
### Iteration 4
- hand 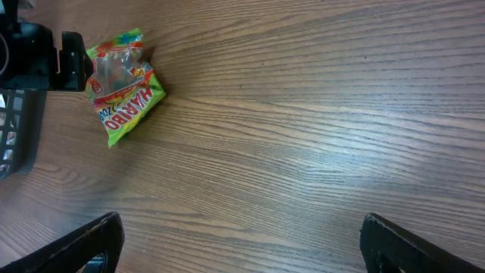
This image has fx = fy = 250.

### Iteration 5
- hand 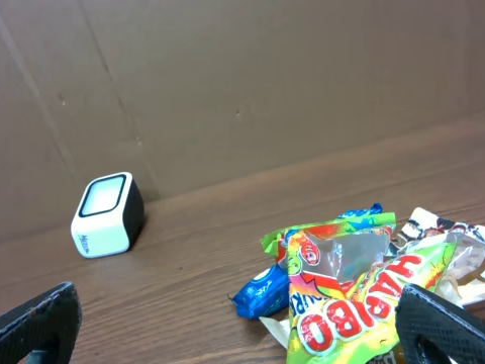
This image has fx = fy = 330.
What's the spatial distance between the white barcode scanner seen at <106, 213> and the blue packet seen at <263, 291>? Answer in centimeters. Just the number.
30.4

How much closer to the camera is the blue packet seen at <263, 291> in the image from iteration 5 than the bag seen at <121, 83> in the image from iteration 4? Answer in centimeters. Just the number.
9.1

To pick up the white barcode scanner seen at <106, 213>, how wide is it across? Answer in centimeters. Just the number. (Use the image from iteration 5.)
11.7

